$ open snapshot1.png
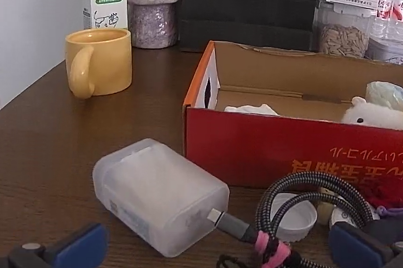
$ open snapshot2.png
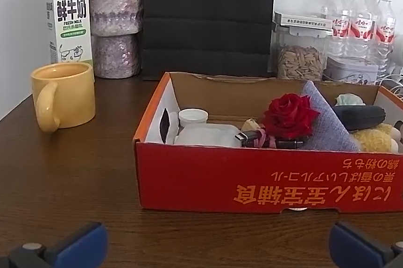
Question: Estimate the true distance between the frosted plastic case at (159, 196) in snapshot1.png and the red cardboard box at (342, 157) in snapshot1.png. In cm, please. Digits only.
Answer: 14.9

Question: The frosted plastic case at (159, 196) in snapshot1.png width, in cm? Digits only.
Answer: 6.5

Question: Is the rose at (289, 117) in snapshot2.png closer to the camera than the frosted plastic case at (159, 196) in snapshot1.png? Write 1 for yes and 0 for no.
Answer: 0

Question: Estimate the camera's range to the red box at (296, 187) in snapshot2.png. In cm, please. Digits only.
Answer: 30.3

